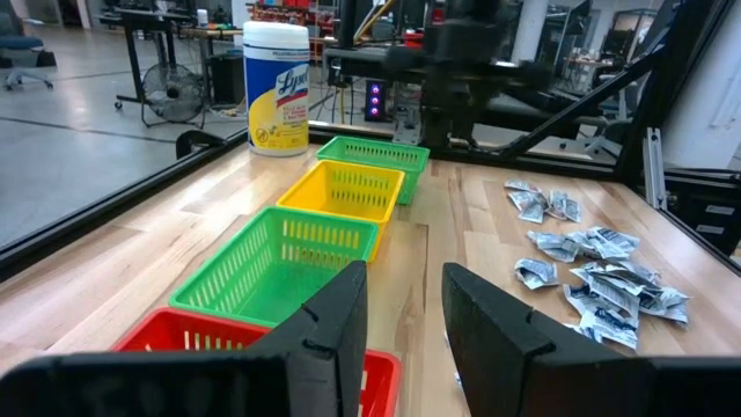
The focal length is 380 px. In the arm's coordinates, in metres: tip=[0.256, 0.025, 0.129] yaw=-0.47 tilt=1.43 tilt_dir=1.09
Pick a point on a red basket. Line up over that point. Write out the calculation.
Red basket: pixel (176, 329)
Where the gripper would land: below the picture
Offset right in the picture ≈ -0.124 m
Offset up in the picture ≈ 0.081 m
Picture right, in the arm's axes = (cos(yaw), sin(yaw)) = (cos(-0.47), sin(-0.47)) = (0.892, -0.453)
Picture up, in the arm's axes = (-sin(yaw), cos(yaw)) = (0.453, 0.892)
Move = offset right × picture right + offset up × picture up = -0.124 × (0.892, -0.453) + 0.081 × (0.453, 0.892) = (-0.074, 0.128) m
Goal = tip + move = (0.256, 0.025) + (-0.074, 0.128) = (0.182, 0.153) m
Length of the move = √((-0.074)² + 0.128²) = 0.148 m
Lined up already (within 0.02 m)? 0.148 ≥ 0.02, so no
